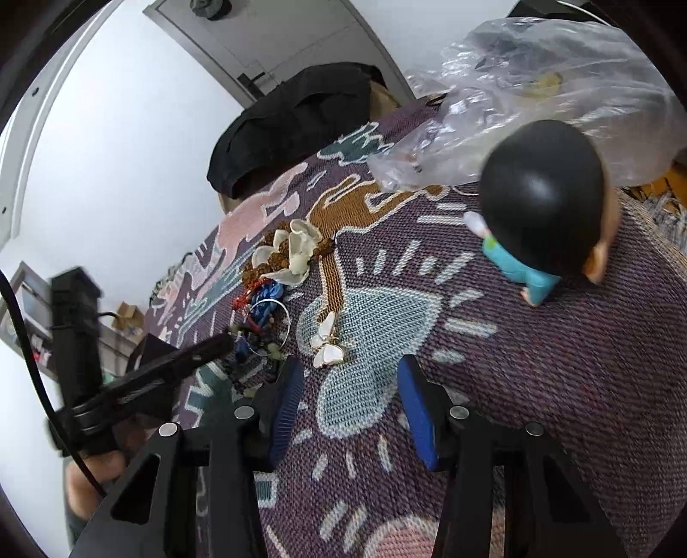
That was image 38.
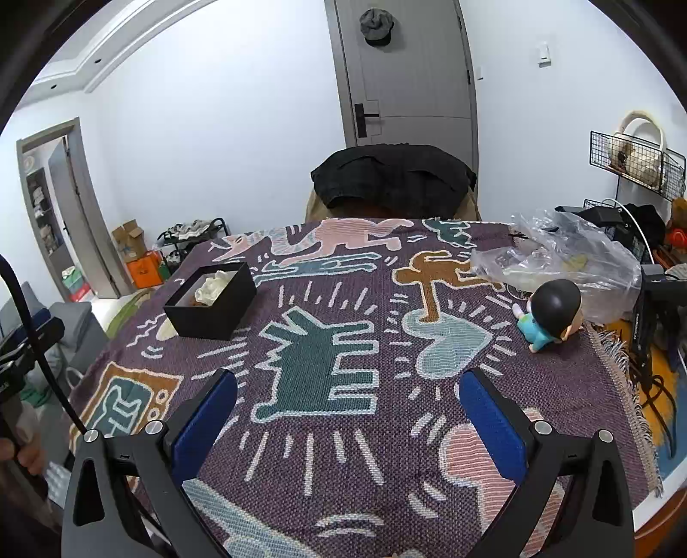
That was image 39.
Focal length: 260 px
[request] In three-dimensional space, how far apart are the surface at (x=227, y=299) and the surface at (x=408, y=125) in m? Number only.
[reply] 1.626
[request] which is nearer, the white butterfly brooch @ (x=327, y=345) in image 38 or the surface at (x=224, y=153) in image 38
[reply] white butterfly brooch @ (x=327, y=345) in image 38
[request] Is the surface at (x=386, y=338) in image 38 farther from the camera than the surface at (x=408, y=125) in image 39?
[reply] No.
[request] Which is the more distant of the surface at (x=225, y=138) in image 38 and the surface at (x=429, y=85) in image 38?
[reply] surface at (x=225, y=138) in image 38
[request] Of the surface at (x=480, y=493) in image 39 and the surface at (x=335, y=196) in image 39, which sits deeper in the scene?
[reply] surface at (x=335, y=196) in image 39
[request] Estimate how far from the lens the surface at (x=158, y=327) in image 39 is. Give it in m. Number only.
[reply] 0.378
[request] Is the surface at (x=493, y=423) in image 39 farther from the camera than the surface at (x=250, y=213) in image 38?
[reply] No.
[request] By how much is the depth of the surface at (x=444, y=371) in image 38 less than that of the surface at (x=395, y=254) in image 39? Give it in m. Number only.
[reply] 0.340
